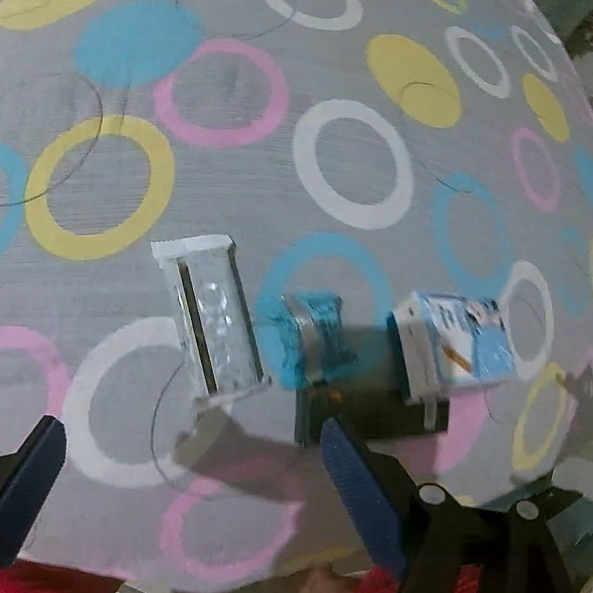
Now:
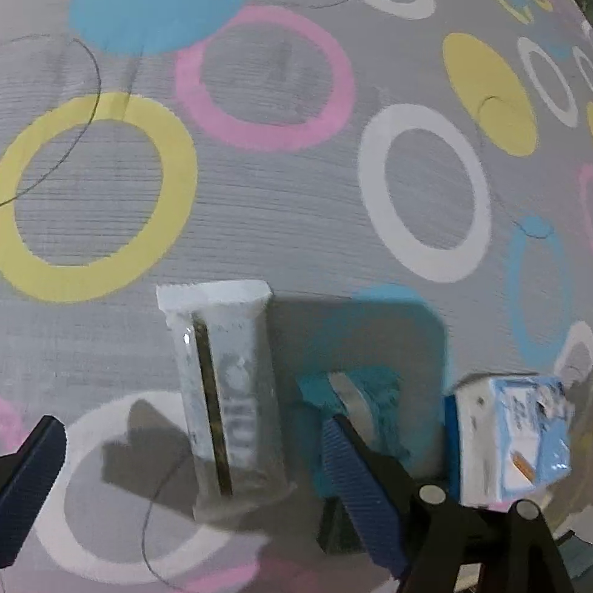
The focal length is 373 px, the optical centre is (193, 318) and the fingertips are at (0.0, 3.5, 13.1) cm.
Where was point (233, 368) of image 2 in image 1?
[208, 291]
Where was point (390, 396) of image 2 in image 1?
[329, 306]
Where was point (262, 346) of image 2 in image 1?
[227, 275]
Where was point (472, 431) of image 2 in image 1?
[409, 336]
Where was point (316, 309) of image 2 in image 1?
[268, 252]
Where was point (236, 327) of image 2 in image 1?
[208, 264]
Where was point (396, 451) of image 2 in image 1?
[341, 351]
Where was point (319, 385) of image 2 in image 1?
[276, 304]
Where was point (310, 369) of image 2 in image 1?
[268, 294]
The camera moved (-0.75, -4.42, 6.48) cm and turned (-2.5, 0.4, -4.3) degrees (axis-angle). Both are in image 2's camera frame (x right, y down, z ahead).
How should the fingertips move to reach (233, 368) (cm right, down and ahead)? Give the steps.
In image 1: (208, 291)
Lens distortion: small
Corrected for the turn = (208, 291) rotated by (2.5, -0.4, 4.3) degrees = (208, 276)
Shift in y = 276 - 368 = -92 px
Pixels from centre = 276 - 318 = -42 px
Depth = (focal length · move down - pixels from centre · move ahead) / shift = (373 · (-4.42) - (-42) · 6.48) / (-92) = (-1648.66 - (-272.16)) / (-92) = -1376.5 / (-92) = 15.0 cm
Right of the camera = (x - centre x) · depth / focal length = (233 - 193) · 15.0 / 373 = 1.6 cm
Down from the camera = (y - centre y) · depth / focal length = (368 - 318) · 15.0 / 373 = 2.0 cm
Offset = (right, down, depth) - fingertips = (1.6, 2.0, 15.0) - (0.0, 3.5, 13.1) = (1.6, -1.5, 1.9) cm
Between the fingers? no
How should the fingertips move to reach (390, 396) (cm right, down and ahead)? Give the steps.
In image 1: (329, 306)
Lens distortion: too large to triangulate
Depth ≈ 14.4 cm
Right of the camera ≈ 8.6 cm
Down from the camera ≈ 3.4 cm
Offset = (right, down, depth) - fingertips = (8.6, 3.4, 14.4) - (0.0, 3.5, 13.1) = (8.6, -0.1, 1.3) cm
Between the fingers? no
